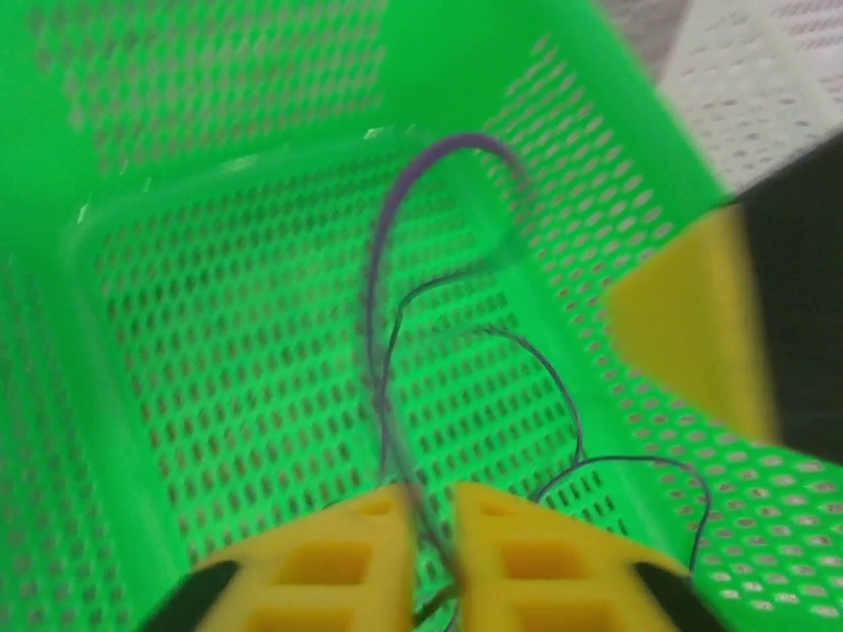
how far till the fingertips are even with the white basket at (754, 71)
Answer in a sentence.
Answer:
The along-axis distance from the fingertips to the white basket at (754, 71) works out to 18.5 cm.
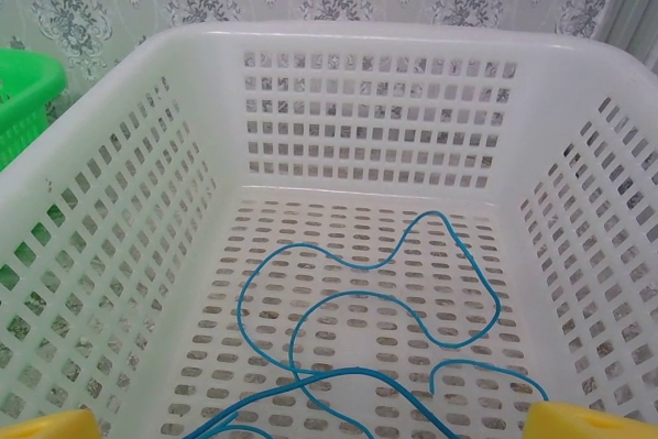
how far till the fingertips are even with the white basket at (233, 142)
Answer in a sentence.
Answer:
The along-axis distance from the fingertips to the white basket at (233, 142) works out to 23.2 cm.
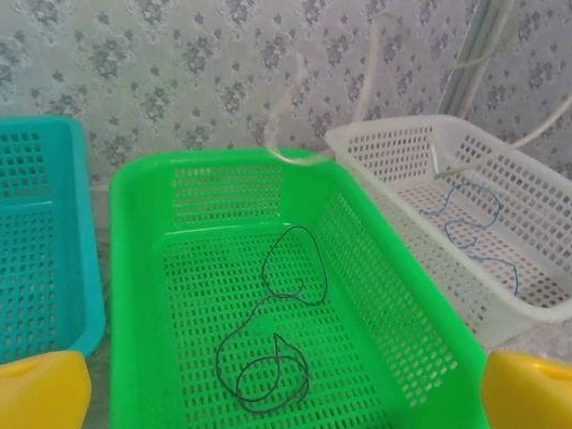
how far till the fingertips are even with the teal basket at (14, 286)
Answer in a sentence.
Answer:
The along-axis distance from the fingertips to the teal basket at (14, 286) works out to 27.9 cm.
